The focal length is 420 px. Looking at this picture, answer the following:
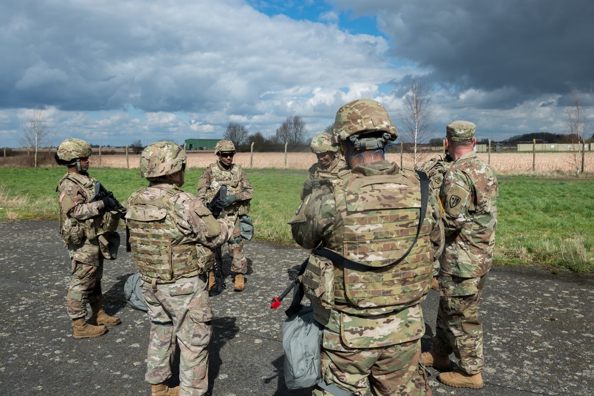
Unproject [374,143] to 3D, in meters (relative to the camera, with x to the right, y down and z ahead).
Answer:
(0.47, -0.33, 2.51)

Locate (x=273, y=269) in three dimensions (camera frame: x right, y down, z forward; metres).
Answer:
(-0.41, 1.24, 7.29)

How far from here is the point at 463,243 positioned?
3.71 metres

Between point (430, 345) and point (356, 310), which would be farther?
point (430, 345)

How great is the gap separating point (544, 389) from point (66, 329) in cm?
511

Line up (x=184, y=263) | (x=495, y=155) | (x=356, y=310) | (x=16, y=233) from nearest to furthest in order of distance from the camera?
(x=356, y=310), (x=184, y=263), (x=16, y=233), (x=495, y=155)

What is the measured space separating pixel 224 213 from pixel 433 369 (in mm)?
3151

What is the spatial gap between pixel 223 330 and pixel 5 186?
1862 cm

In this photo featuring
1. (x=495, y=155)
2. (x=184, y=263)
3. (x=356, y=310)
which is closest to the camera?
(x=356, y=310)

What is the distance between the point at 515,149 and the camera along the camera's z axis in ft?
227

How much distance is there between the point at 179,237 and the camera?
327cm

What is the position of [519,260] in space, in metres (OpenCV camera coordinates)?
(3.94, 1.11, 7.40)

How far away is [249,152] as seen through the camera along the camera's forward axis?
33688mm

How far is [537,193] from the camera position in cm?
1594

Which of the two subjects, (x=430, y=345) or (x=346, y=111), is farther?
(x=430, y=345)

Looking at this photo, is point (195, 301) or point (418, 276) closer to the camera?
point (418, 276)

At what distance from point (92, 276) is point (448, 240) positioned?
3910 mm

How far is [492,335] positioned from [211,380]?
10.2 ft

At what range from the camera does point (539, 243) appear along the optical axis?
7789mm

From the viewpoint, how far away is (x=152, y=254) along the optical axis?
3.29m

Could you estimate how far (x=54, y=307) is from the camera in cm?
564

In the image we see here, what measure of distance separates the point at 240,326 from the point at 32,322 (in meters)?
2.61

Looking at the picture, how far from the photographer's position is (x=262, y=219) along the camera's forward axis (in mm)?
11109
